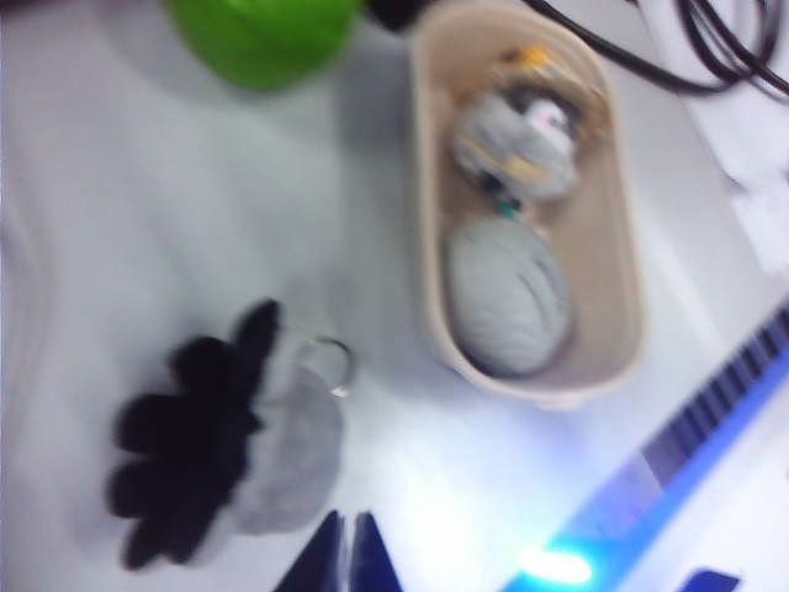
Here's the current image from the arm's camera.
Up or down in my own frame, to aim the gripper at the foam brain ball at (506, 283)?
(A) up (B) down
(B)

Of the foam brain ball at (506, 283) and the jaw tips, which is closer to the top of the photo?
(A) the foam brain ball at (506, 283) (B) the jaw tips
(A)

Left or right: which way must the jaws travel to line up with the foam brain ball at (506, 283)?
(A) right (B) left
(A)

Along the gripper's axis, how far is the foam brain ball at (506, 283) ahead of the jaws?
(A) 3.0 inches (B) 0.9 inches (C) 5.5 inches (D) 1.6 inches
(C)

